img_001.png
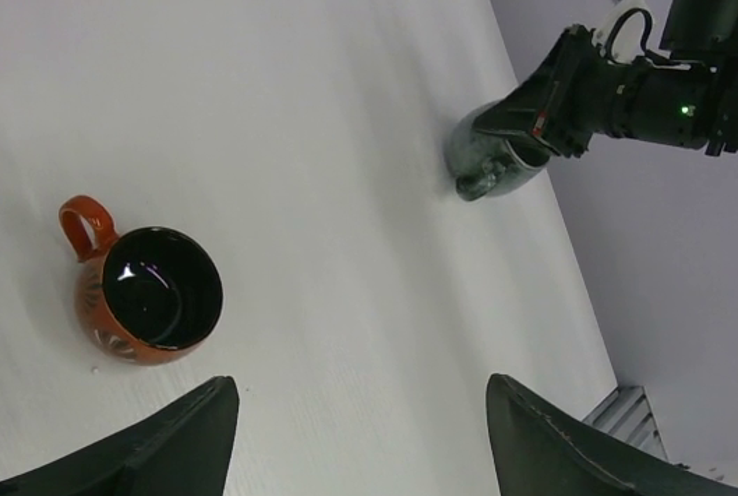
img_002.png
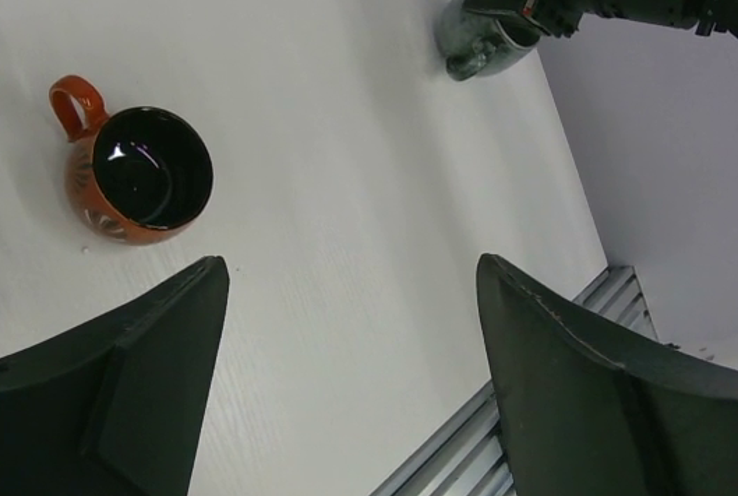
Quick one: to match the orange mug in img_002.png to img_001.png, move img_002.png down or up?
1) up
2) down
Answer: 2
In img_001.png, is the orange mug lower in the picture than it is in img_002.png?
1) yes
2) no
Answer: 1
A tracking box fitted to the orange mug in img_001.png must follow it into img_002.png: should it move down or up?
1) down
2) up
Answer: 2
